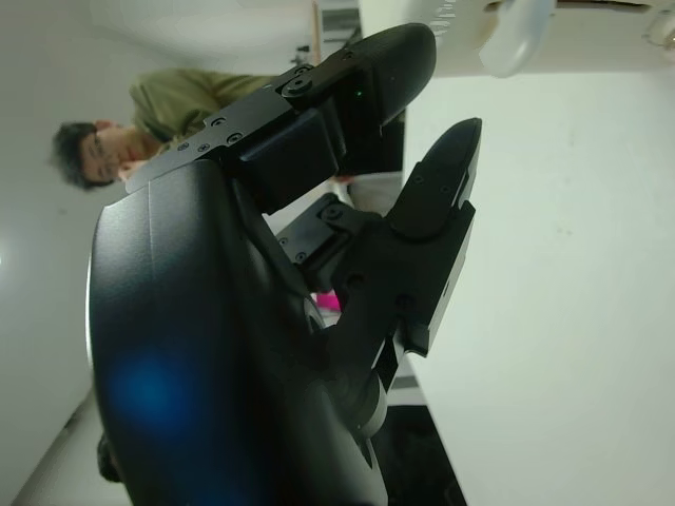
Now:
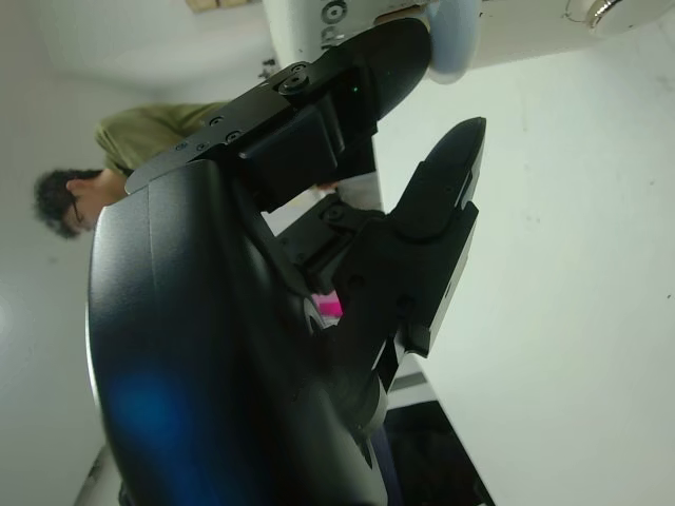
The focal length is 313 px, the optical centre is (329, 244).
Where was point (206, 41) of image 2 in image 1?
[244, 19]
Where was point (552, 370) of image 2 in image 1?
[553, 381]
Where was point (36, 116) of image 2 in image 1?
[66, 67]
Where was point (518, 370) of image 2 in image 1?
[517, 379]
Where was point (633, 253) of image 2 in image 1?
[658, 273]
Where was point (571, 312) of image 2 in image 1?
[584, 326]
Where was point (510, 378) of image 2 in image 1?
[508, 387]
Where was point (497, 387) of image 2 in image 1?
[492, 394]
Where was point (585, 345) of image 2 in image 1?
[594, 358]
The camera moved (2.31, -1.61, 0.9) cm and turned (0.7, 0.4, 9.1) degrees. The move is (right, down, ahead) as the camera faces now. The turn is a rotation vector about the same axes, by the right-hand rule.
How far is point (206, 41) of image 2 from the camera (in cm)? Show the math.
Same point in image 1: (244, 19)
Lens distortion: small
Without the rotation = (244, 19) rotated by (-0.7, -0.4, -9.1) degrees = (208, 41)
Parallax in x = 208 − 206 = 2 px, too small to triangulate
Depth by eye ≈ 309.0 cm
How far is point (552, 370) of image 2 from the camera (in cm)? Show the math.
Same point in image 1: (553, 381)
Lens distortion: small
Without the rotation = (553, 381) rotated by (-0.7, -0.4, -9.1) degrees = (570, 348)
Parallax in y = 348 − 370 = -22 px
Pixels from centre = 348 − 244 = 104 px
Depth = (focal length × move down − pixels from centre × move ahead) ÷ parallax = (313 × (-1.61) − 104 × 0.9) ÷ (-22) = (-503.93 − 93.6) ÷ (-22) = -597.53 ÷ (-22) = 27.2 cm
